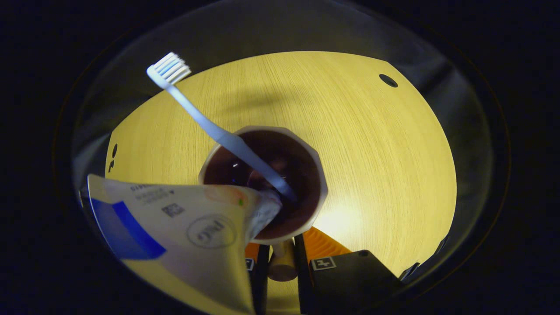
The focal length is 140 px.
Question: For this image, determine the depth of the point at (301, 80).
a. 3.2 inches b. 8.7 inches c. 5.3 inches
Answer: b. 8.7 inches

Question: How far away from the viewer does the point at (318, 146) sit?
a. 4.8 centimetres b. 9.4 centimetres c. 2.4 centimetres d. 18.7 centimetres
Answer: d. 18.7 centimetres

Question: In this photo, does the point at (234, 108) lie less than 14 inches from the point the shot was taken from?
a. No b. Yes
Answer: b. Yes

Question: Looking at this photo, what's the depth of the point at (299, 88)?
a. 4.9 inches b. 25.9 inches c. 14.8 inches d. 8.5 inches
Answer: d. 8.5 inches

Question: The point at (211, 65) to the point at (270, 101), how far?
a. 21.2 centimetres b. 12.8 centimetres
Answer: a. 21.2 centimetres

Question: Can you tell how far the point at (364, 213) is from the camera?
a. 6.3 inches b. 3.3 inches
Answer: a. 6.3 inches

